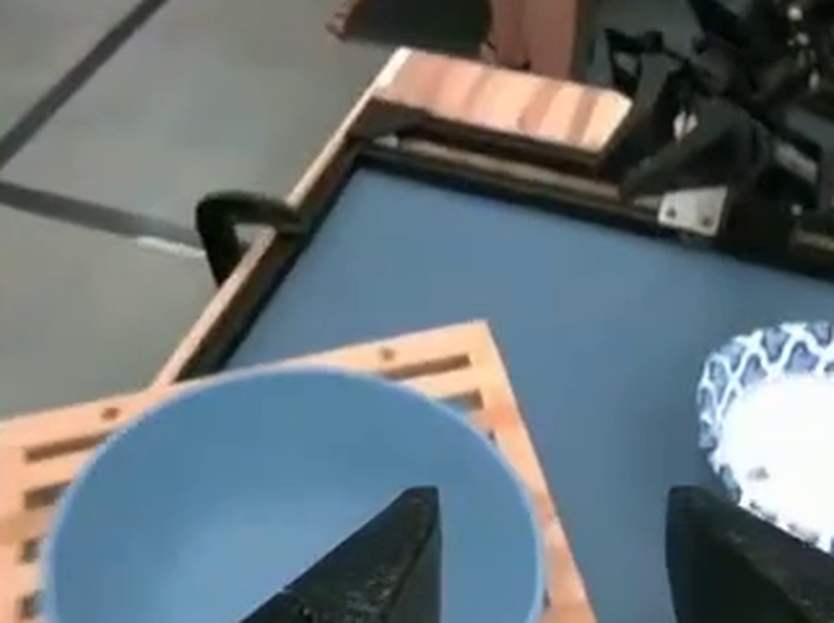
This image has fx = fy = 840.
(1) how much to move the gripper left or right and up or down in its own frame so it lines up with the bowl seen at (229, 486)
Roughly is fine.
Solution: left: 0.11 m / down: 0.10 m
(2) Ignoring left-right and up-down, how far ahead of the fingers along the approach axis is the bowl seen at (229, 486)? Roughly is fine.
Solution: 0.20 m
